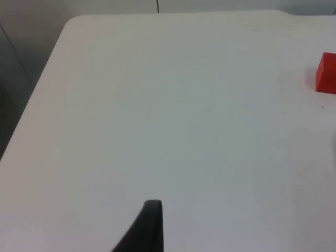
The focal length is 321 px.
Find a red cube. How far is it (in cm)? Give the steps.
Location: (326, 74)
Opposite edges: (325, 52), (325, 92)
Size in pixels = 92 − 52 = 40 px
Actual size ≈ 6.7 cm
Distance from the camera = focal length × actual size / size in pixels = 321 × 6.7 / 40 = 53.8 cm
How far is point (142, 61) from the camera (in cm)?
64.7
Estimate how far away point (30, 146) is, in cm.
51.9
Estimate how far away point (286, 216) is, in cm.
41.5
